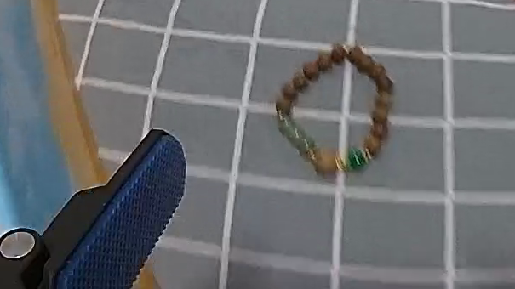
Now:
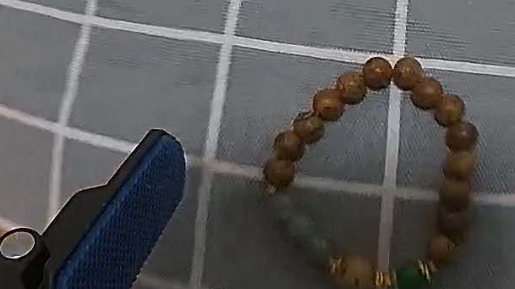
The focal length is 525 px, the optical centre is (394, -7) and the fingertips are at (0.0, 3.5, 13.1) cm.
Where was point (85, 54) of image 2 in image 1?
[167, 50]
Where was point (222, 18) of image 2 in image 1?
[251, 28]
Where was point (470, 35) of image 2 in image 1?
[391, 35]
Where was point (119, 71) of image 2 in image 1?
[189, 58]
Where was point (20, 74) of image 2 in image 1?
[122, 62]
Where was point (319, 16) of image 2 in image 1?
[306, 26]
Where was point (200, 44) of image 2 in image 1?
[238, 42]
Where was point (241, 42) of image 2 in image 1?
[262, 40]
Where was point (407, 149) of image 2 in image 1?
[354, 93]
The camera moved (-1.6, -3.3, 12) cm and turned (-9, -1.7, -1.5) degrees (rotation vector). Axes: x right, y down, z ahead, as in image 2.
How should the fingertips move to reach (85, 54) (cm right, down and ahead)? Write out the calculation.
Same point in image 1: (167, 50)
Lens distortion: too large to triangulate
Depth by eye ~ 14.4 cm
Right of the camera ~ -9.7 cm
Down from the camera ~ 1.9 cm
Offset = (right, down, depth) - fingertips = (-9.7, 1.9, 14.4) - (0.0, 3.5, 13.1) = (-9.7, -1.6, 1.3) cm
Between the fingers? no
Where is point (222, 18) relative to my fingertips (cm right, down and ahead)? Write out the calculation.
Same point in image 1: (251, 28)
Lens distortion: small
Without the rotation = (251, 28) rotated by (9, 1.7, 1.5) degrees = (268, -58)
Disparity in y = -58 - 18 = -76 px
Pixels from centre = -58 - (-7) = -51 px
Depth = (focal length * move down - pixels from centre * move ahead) / disparity = (525 * (-3.3) - (-51) * 12) / (-76) = (-1732.5 - (-612)) / (-76) = -1120.5 / (-76) = 14.7 cm
Right of the camera ~ -5.0 cm
Down from the camera ~ 0.7 cm
Offset = (right, down, depth) - fingertips = (-5.0, 0.7, 14.7) - (0.0, 3.5, 13.1) = (-5.0, -2.8, 1.6) cm
Between the fingers? no
